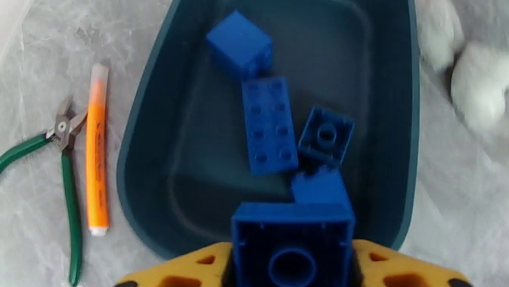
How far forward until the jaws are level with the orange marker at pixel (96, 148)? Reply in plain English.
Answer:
About 102 mm.
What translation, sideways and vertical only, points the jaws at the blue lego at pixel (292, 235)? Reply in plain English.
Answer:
Slide 3 mm to the left and 13 mm up.
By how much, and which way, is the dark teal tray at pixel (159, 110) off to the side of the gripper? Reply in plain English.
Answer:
My estimate is 86 mm to the left.
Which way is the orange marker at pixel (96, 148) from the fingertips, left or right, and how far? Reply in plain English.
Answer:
148 mm to the left, roughly.
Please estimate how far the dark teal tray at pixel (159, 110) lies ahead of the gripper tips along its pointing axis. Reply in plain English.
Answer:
Around 105 mm to go.
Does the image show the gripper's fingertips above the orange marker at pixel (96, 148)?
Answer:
No.
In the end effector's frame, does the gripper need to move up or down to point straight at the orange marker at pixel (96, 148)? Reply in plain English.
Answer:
To aim directly at the orange marker at pixel (96, 148), the end effector must shift, in its own frame, down.
